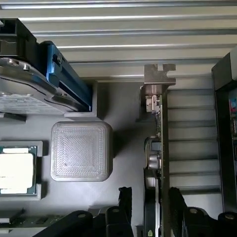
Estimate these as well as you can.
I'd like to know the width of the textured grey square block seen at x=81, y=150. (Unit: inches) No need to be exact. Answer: About 1 inch.
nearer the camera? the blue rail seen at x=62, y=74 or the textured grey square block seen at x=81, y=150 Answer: The textured grey square block.
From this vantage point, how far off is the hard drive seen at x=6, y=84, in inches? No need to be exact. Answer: About 4 inches.
